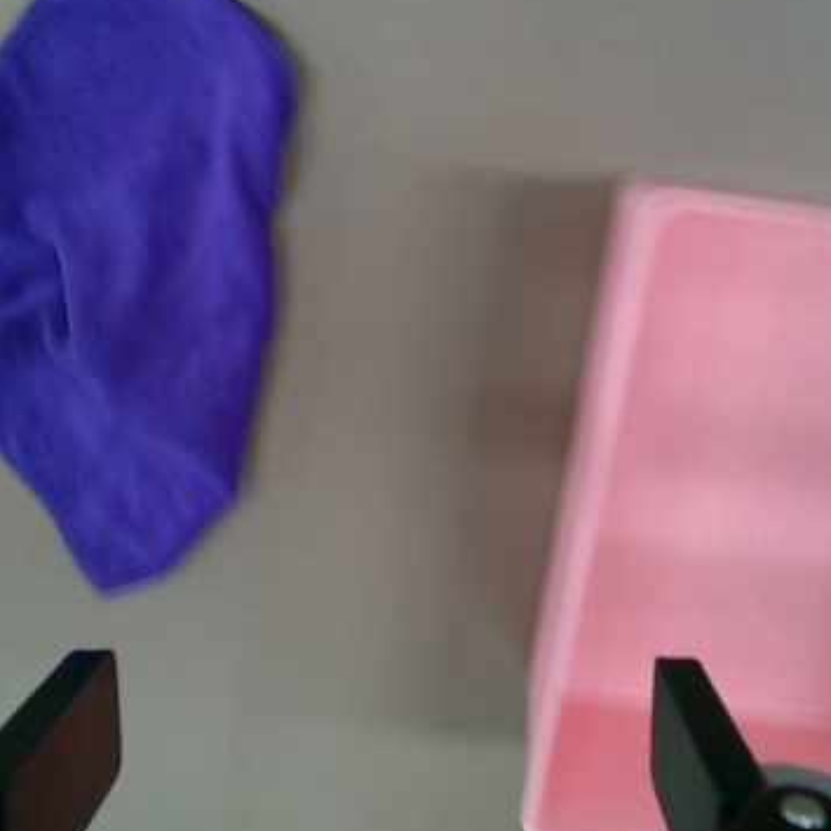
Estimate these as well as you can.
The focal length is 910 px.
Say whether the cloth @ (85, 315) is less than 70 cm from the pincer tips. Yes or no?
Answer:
Yes.
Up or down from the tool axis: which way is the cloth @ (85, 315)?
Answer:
Up.
